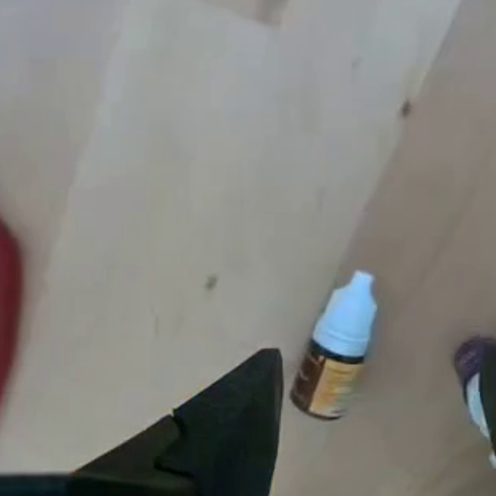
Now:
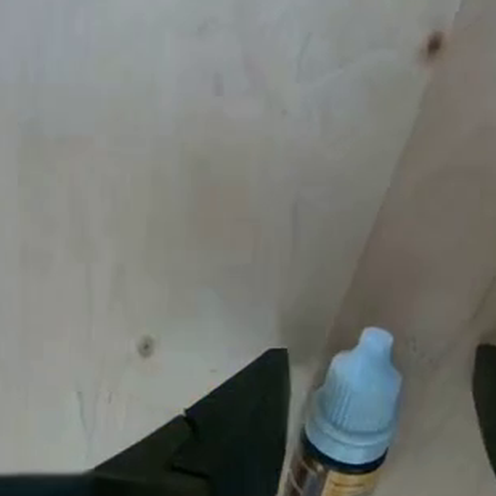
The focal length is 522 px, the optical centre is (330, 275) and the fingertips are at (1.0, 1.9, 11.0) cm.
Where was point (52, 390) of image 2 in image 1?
[140, 310]
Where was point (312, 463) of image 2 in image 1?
[316, 355]
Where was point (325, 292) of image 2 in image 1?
[331, 249]
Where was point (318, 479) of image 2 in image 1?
[319, 366]
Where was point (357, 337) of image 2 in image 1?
[350, 278]
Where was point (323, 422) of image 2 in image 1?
[326, 329]
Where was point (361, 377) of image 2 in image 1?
[352, 303]
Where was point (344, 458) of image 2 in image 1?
[339, 350]
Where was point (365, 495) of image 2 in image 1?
[352, 382]
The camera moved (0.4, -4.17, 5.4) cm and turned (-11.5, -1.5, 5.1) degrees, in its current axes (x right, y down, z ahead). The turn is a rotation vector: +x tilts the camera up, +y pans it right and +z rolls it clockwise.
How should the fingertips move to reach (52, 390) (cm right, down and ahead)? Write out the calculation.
In image 1: (140, 310)
Lens distortion: small
Corrected for the turn = (140, 310) rotated by (11.5, 1.5, -5.1) degrees = (154, 221)
Disparity in y = 221 - 390 = -169 px
Pixels from centre = 221 - 275 = -54 px
Depth = (focal length * move down - pixels from centre * move ahead) / disparity = (522 * (-4.17) - (-54) * 5.4) / (-169) = (-2176.74 - (-291.6)) / (-169) = -1885.14 / (-169) = 11.2 cm
Right of the camera = (x - centre x) * depth / focal length = (52 - 330) * 11.2 / 522 = -6.0 cm
Down from the camera = (y - centre y) * depth / focal length = (390 - 275) * 11.2 / 522 = 2.5 cm
From the fingertips = (right, down, depth) - fingertips = (-6.0, 2.5, 11.2) - (1.0, 1.9, 11.0) = (-7.0, 0.6, 0.2) cm
Is that point where the fingertips would close? no
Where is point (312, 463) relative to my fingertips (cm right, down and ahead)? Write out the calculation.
In image 1: (316, 355)
Lens distortion: small
Corrected for the turn = (316, 355) rotated by (11.5, 1.5, -5.1) degrees = (332, 250)
Disparity in y = 250 - 463 = -213 px
Pixels from centre = 250 - 275 = -25 px
Depth = (focal length * move down - pixels from centre * move ahead) / disparity = (522 * (-4.17) - (-25) * 5.4) / (-213) = (-2176.74 - (-135)) / (-213) = -2041.74 / (-213) = 9.6 cm
Right of the camera = (x - centre x) * depth / focal length = (312 - 330) * 9.6 / 522 = -0.3 cm
Down from the camera = (y - centre y) * depth / focal length = (463 - 275) * 9.6 / 522 = 3.5 cm
From the fingertips = (right, down, depth) - fingertips = (-0.3, 3.5, 9.6) - (1.0, 1.9, 11.0) = (-1.3, 1.6, -1.4) cm
Is that point where the fingertips would close? yes
